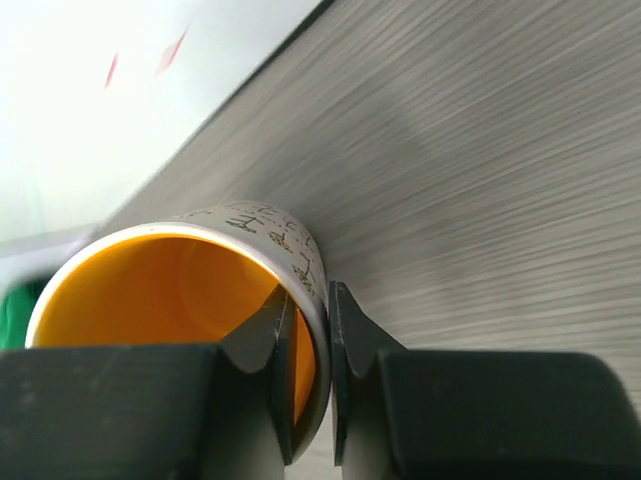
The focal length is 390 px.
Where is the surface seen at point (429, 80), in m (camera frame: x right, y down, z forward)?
(0.045, -0.067, 0.163)

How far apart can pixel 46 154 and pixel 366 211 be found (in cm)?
18.1

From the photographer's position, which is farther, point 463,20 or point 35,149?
point 35,149

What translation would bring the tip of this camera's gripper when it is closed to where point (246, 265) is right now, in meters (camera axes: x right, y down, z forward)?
(-0.034, -0.005, 0.042)

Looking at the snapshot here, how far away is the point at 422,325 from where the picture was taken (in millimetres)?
192

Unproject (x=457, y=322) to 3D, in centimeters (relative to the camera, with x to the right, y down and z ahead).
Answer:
(6.2, 3.8, 17.9)

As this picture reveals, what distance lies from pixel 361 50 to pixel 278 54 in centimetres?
5.0

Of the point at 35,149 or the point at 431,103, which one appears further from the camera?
the point at 35,149

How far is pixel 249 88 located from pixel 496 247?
0.537 feet

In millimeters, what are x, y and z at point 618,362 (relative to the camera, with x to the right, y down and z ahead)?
(108, 45, 141)

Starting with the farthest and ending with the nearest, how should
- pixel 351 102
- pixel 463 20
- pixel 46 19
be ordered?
1. pixel 351 102
2. pixel 463 20
3. pixel 46 19

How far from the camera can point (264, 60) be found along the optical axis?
20.7cm

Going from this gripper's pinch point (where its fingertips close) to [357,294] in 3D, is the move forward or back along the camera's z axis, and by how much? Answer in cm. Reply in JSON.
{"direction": "forward", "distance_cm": 6.5}

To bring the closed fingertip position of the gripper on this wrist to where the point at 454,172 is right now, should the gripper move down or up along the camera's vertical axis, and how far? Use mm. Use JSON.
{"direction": "up", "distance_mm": 46}

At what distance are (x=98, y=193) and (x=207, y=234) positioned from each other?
0.27 m

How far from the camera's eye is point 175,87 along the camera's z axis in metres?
0.20

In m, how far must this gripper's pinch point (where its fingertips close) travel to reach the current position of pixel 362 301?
0.07

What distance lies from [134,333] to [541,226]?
0.526 feet

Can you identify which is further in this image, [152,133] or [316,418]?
[152,133]

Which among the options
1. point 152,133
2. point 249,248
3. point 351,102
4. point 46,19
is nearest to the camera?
point 249,248

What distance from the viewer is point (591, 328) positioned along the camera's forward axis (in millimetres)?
145

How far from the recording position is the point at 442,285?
180mm

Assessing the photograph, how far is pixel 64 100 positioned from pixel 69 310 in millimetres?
106

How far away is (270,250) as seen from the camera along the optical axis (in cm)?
11.6

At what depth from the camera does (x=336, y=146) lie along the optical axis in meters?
0.20

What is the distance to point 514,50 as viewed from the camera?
0.462 feet

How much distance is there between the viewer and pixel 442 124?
16.4cm
